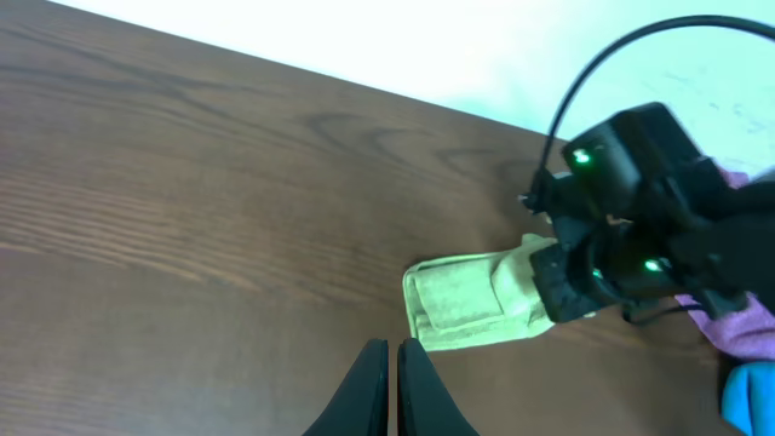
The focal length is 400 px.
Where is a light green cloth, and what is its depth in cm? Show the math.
Location: (475, 307)
Endpoints: (477, 254), (491, 343)
Apparent size = sqrt((491 - 477)^2 + (343 - 254)^2) = 90 px
Physical size: about 11.1 cm
Depth = focal length * physical size / apparent size = 400 * 11.1 / 90 = 49.3 cm
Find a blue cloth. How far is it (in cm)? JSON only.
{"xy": [748, 389], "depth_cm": 49.7}
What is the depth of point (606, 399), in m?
0.478
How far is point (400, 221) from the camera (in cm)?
52.1
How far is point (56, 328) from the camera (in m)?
0.368
